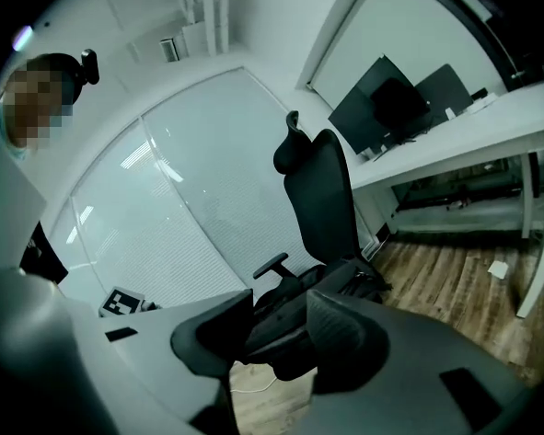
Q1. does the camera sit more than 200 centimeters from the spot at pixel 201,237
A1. no

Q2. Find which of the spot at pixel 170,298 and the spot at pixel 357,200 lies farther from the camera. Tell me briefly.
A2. The spot at pixel 357,200 is further away.

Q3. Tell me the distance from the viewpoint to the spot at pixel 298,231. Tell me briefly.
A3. 111.1 centimeters or so.

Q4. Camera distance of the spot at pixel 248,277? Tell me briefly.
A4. Maybe 100.6 centimeters.

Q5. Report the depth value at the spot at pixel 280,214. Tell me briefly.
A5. It's 109.2 centimeters away.

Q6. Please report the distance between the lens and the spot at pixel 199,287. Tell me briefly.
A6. That's 92.6 centimeters.

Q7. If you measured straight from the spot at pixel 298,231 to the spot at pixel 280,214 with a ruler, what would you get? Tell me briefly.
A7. It's about 20.3 centimeters.

